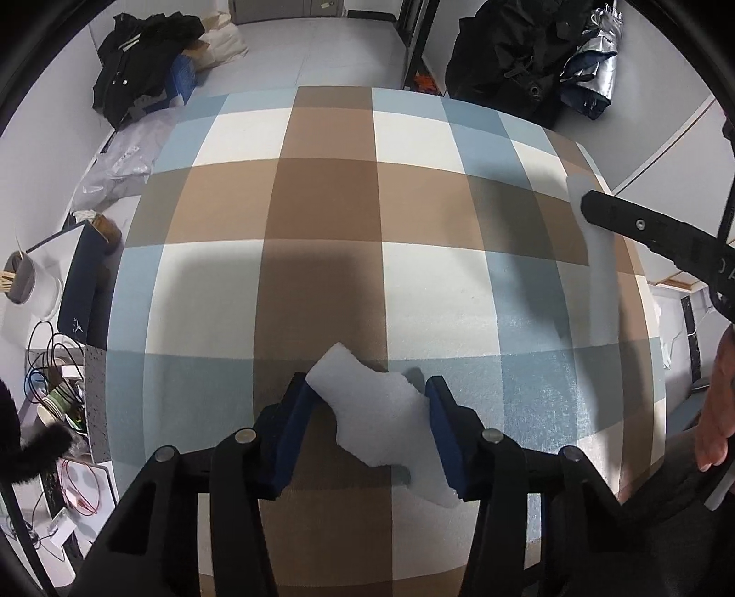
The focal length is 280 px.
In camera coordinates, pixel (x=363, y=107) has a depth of 17.8 centimeters.
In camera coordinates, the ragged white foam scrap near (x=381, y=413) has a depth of 10.9 centimeters.
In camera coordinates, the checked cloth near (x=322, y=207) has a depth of 14.7 centimeters.
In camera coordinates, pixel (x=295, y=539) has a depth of 9.9 centimeters.
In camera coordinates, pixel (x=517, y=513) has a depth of 4.5 centimeters.
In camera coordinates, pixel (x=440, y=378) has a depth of 11.7 centimeters.
